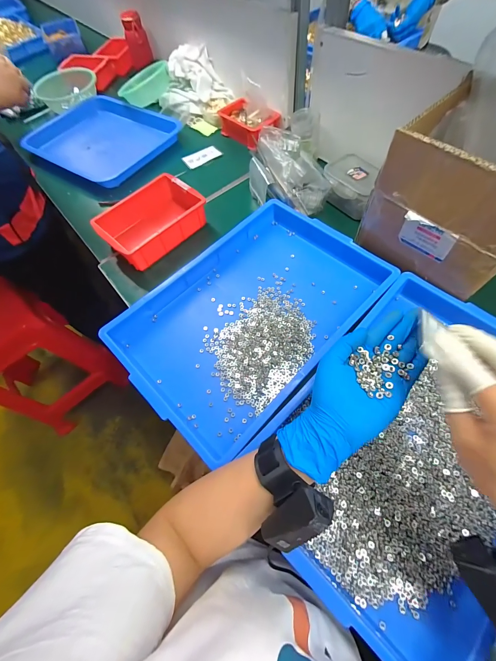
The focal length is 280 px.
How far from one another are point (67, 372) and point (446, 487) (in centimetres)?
151.3

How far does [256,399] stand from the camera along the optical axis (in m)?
0.420

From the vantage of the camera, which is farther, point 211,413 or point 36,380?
point 36,380

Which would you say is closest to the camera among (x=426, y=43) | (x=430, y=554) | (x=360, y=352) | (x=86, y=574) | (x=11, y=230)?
(x=86, y=574)

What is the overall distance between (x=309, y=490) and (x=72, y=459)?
1327 mm

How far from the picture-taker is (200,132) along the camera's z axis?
2.527 ft

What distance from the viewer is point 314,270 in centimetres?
52.2

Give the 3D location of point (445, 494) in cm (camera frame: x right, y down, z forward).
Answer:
(24.5, 20.3, 34.4)

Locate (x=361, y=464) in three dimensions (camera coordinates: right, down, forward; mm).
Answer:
(149, 176, 363)

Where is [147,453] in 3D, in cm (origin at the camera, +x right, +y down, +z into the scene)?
(-43.5, 53.6, 120.3)

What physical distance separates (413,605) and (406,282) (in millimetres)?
423

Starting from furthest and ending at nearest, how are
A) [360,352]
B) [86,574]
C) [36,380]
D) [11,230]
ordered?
[36,380] → [11,230] → [360,352] → [86,574]

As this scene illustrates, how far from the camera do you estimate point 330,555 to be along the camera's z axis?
33.0 cm

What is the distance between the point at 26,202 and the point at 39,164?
0.470ft

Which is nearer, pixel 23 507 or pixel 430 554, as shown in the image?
pixel 430 554

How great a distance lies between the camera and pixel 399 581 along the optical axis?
313mm

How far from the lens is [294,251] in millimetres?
546

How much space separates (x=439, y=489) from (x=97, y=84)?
1.391m

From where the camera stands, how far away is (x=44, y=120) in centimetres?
90.7

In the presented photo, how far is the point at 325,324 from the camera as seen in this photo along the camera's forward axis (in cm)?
47.2

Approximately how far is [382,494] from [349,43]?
2.479ft

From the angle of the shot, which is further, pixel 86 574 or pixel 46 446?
pixel 46 446

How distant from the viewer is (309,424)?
270 mm
